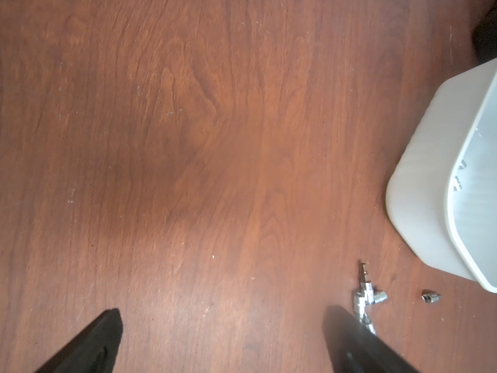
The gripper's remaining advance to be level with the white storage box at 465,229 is 179 mm.
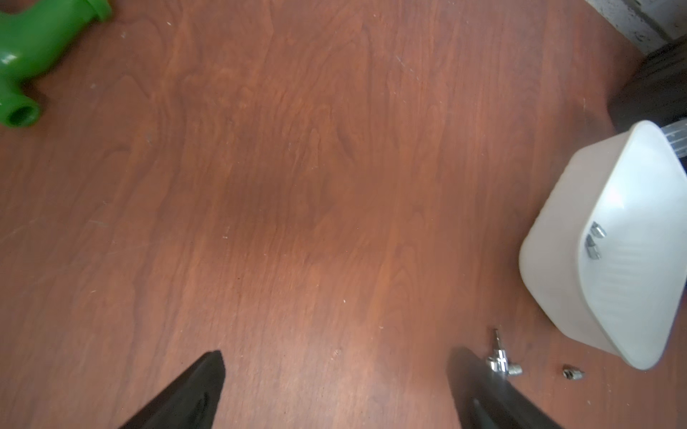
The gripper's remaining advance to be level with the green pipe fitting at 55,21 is 118 mm.
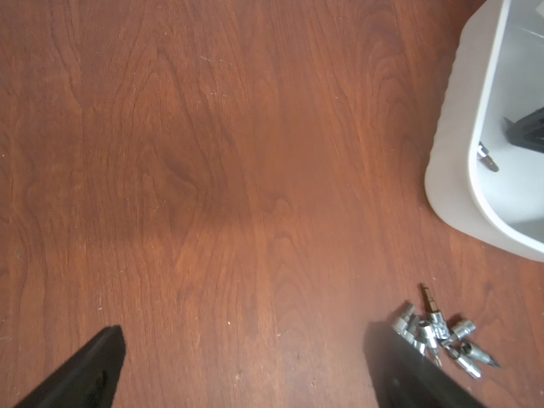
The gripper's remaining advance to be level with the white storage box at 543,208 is 150 mm.
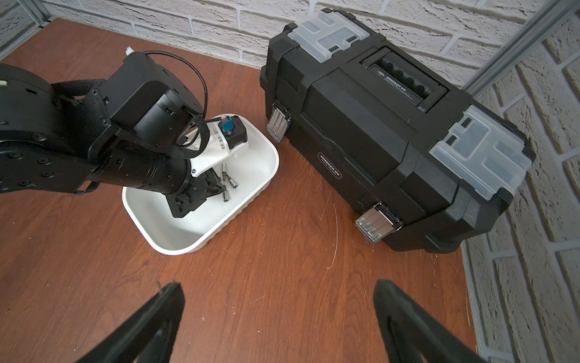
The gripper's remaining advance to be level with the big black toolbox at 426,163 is 171 mm.
